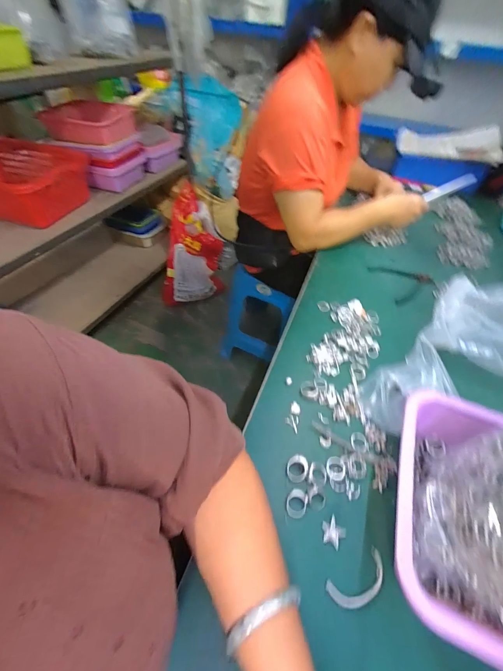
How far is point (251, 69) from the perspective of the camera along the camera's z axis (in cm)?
211.5

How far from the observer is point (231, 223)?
1.459 metres

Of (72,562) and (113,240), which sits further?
(113,240)

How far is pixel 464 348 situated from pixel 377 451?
233mm

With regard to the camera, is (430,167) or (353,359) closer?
(353,359)

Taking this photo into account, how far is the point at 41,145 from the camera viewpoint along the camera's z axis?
94.1 centimetres

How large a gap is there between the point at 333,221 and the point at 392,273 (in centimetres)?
18.2

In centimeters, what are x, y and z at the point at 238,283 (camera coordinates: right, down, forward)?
(-4.9, -18.8, 100.3)

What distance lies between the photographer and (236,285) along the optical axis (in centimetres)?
101.2

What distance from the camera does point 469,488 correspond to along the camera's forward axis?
253 millimetres

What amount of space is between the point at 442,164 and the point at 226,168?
1033 mm

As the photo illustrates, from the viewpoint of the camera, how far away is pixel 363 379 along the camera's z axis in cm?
43.4

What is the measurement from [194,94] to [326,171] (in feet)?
3.616

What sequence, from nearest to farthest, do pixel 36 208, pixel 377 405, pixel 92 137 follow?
pixel 377 405
pixel 92 137
pixel 36 208

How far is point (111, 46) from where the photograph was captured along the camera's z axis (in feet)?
2.691

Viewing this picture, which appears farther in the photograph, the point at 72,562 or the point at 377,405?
the point at 377,405

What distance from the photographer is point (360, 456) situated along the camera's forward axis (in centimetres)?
36.0

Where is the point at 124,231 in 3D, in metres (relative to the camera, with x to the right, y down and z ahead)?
(-0.662, -0.542, 1.440)

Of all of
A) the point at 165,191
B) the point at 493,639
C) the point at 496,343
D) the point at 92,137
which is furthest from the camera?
the point at 165,191

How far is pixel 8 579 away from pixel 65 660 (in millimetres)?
57

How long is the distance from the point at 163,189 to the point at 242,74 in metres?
1.473

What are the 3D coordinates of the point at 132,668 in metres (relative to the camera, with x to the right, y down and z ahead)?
(-0.073, 0.204, 0.169)

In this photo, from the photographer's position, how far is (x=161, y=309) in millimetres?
1516
